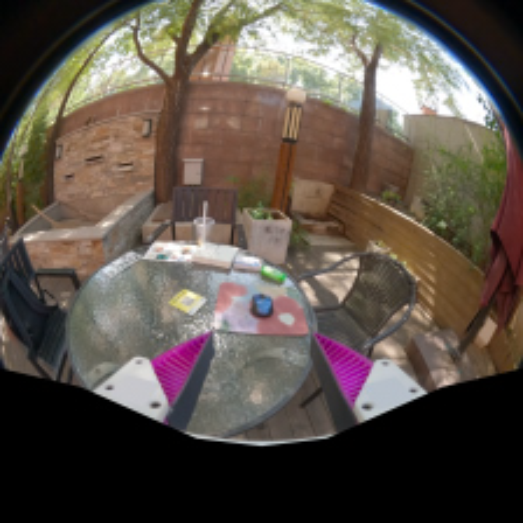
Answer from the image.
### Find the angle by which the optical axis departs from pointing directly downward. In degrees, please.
61

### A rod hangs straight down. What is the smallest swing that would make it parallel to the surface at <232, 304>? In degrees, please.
88

